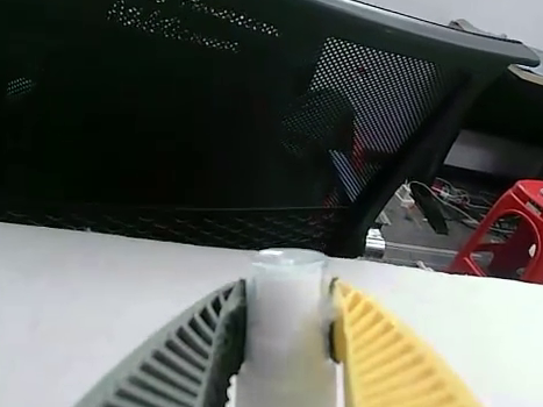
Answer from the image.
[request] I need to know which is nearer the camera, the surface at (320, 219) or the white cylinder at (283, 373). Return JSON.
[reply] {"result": "white cylinder at (283, 373)"}
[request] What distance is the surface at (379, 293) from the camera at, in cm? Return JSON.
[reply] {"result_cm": 41.0}
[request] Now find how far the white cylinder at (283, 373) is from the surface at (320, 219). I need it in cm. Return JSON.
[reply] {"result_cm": 53.9}
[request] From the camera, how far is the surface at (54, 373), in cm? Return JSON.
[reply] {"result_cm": 28.5}
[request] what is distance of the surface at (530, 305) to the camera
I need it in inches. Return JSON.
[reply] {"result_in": 18.0}
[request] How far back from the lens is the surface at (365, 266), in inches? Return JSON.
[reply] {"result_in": 17.1}
